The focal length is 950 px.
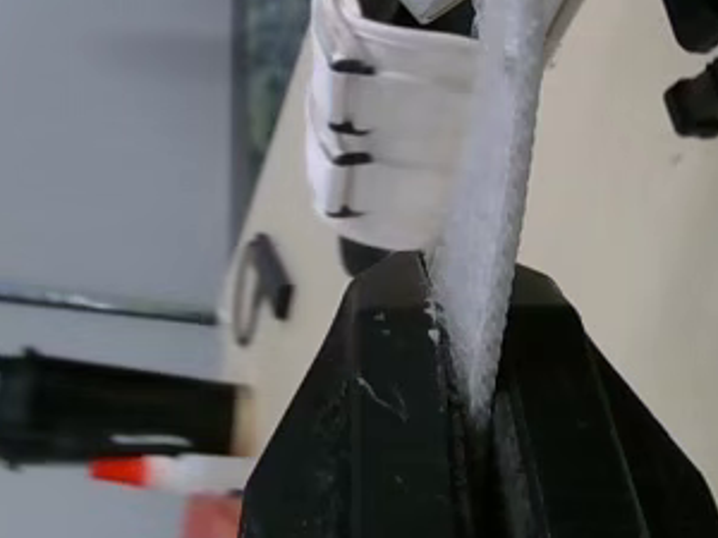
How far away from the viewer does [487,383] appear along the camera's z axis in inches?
2.76

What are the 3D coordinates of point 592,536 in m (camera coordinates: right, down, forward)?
(0.015, 0.017, 0.060)

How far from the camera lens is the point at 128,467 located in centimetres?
55.3

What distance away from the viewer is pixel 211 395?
670 mm

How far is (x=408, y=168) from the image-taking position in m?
0.353

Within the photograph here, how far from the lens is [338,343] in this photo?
0.072 meters

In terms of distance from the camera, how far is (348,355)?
0.230 feet

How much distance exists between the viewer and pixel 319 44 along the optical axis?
1.109ft

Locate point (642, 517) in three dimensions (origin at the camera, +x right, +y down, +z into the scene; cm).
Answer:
(1.8, 1.6, 6.2)

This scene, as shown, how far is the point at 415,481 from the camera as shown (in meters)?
0.062

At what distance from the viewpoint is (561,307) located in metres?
0.074

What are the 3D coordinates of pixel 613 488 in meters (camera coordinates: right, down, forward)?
(0.017, 0.014, 0.063)
